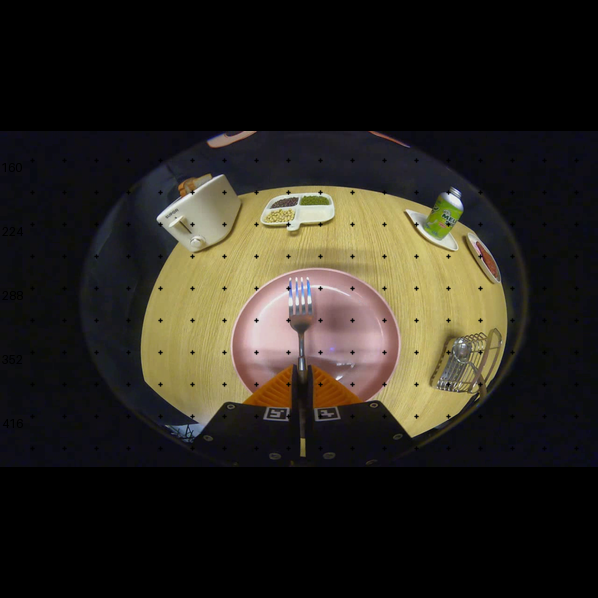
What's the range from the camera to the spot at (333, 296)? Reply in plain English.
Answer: Roughly 7.9 in from the viewpoint.
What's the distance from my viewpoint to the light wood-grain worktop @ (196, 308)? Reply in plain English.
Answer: 9.1 in or so.
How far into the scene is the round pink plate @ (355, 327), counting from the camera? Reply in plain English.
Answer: It's 7.3 in away.
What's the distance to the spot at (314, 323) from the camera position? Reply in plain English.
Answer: Close to 7.6 in.
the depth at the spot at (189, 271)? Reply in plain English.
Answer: I'd estimate 10.5 in.
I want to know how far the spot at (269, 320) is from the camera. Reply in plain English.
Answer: The camera is 7.9 in from the spot at (269, 320).
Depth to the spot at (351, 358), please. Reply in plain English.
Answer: The spot at (351, 358) sits about 6.8 in away.
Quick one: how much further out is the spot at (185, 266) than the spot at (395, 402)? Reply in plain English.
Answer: Just about 5.2 in.
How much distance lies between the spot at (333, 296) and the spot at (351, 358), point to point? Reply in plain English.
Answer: Roughly 3.7 in.
